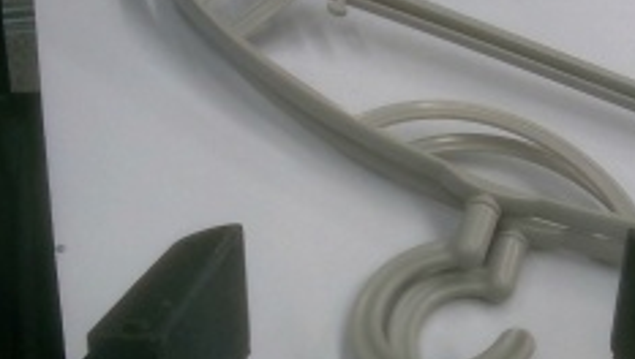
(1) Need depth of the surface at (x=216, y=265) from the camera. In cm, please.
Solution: 9.1 centimeters
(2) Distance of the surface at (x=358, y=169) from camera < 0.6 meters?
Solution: Yes
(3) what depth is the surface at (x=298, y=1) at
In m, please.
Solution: 0.328 meters
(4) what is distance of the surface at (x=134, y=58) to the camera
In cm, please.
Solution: 28.8 centimeters
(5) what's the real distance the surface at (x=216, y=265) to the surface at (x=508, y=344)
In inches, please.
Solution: 5.1 inches
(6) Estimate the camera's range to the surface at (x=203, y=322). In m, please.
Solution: 0.084 meters
